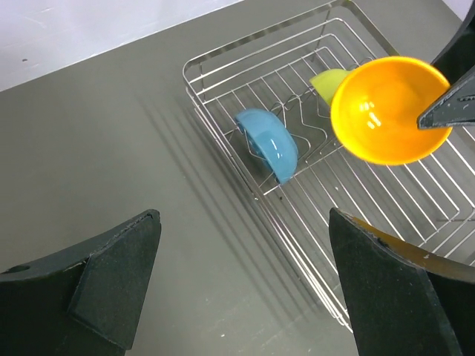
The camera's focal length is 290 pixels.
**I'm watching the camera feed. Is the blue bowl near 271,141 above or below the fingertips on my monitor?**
above

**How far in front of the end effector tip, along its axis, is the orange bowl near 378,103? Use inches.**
6.7 inches

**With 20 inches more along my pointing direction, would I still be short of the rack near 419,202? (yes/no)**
no

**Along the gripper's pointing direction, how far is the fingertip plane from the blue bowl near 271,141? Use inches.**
7.3 inches

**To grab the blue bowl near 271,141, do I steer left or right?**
right

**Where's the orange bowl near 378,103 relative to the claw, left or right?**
right

